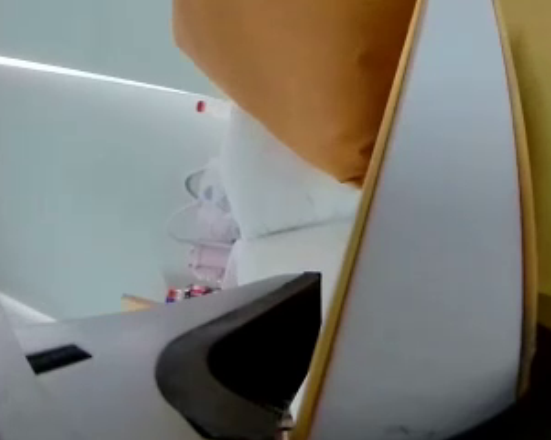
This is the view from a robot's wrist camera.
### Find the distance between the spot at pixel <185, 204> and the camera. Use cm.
125.0

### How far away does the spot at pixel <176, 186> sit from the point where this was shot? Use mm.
1198

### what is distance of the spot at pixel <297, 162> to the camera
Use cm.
37.3

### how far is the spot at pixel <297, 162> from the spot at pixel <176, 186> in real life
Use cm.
93.4

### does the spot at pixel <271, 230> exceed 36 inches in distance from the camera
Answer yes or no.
no

